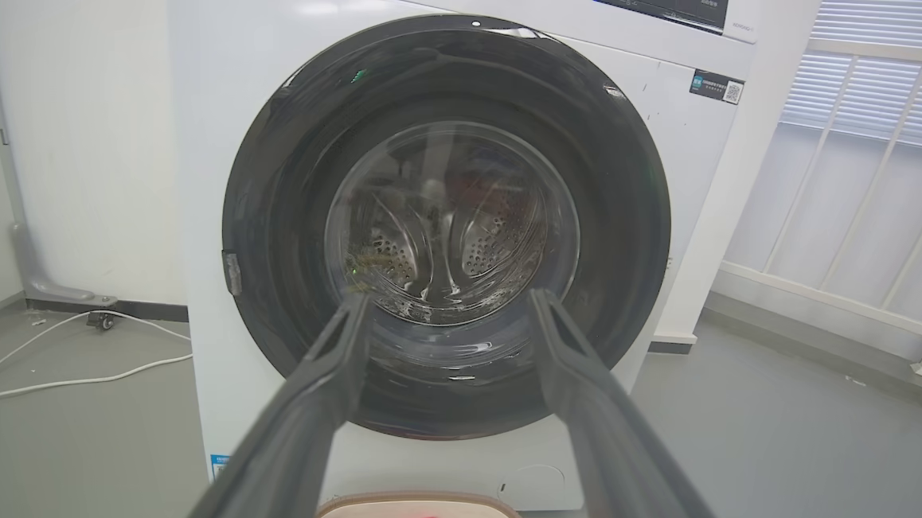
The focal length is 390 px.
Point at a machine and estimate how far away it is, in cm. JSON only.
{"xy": [448, 153], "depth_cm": 43.9}
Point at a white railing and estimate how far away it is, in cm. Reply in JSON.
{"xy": [862, 50], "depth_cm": 129.5}
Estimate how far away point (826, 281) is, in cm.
152.5
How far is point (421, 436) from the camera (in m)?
0.514
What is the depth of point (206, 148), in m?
0.393
